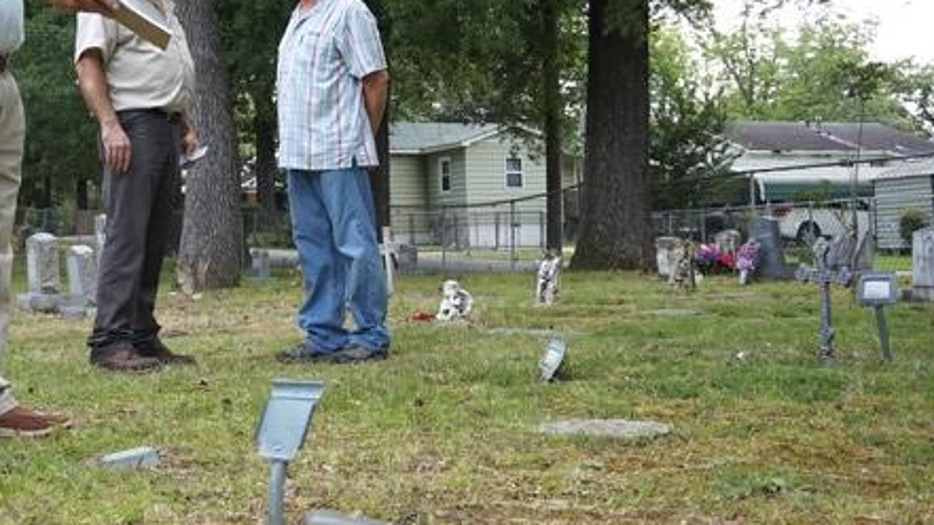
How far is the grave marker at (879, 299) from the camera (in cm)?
507.4
